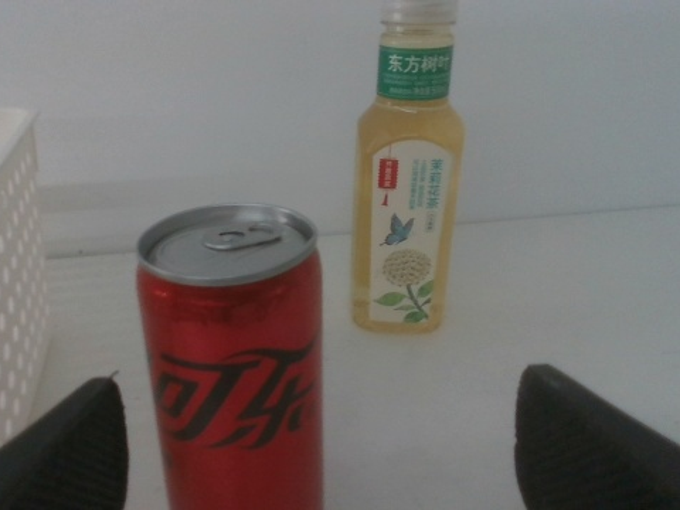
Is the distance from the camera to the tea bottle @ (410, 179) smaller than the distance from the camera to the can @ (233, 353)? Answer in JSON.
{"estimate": false}
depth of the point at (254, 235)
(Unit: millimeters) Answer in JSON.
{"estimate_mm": 185}
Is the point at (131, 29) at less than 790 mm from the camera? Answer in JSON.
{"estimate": true}
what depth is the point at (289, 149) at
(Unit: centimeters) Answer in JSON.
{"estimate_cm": 51.6}
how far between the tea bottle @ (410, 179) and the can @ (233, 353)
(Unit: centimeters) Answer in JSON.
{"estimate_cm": 20.2}
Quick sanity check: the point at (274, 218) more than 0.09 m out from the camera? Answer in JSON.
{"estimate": true}
